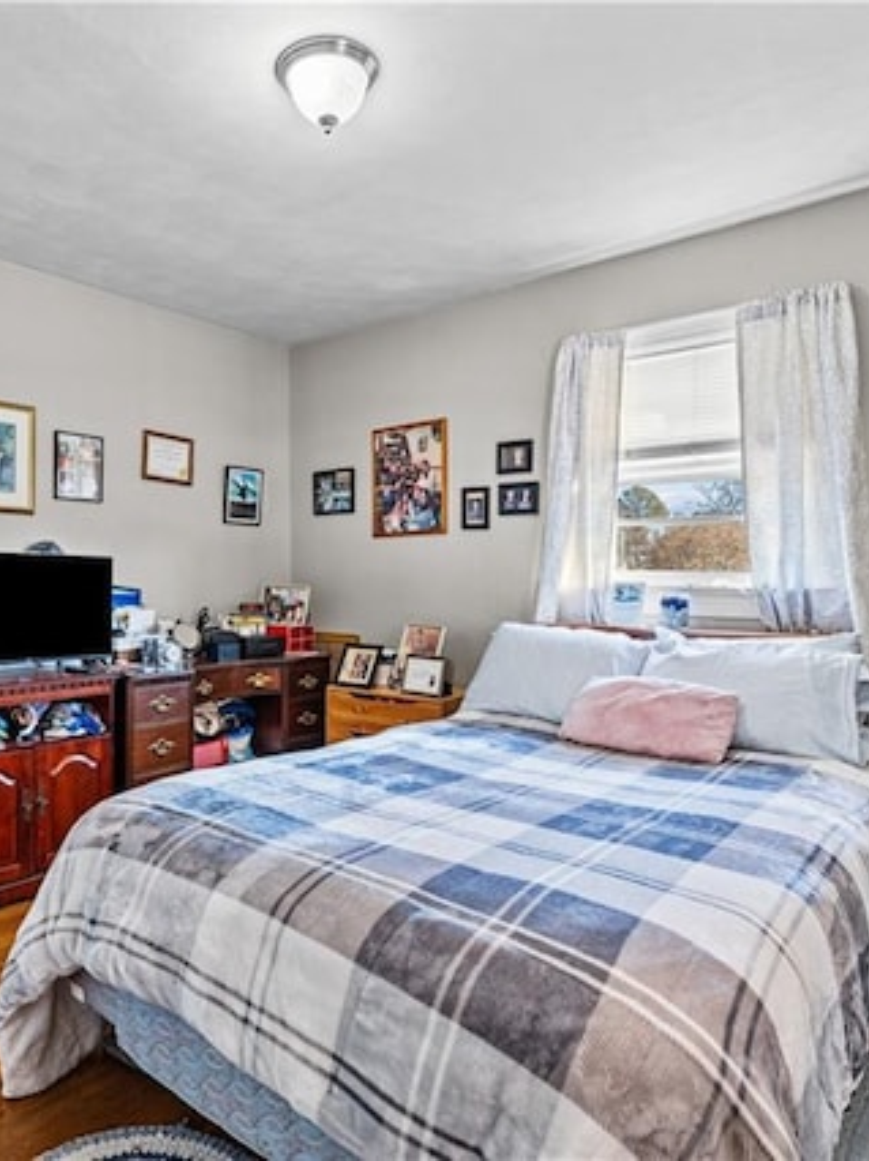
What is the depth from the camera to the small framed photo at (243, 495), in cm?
463.3
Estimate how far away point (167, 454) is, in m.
4.230
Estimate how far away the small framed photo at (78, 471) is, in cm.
383.7
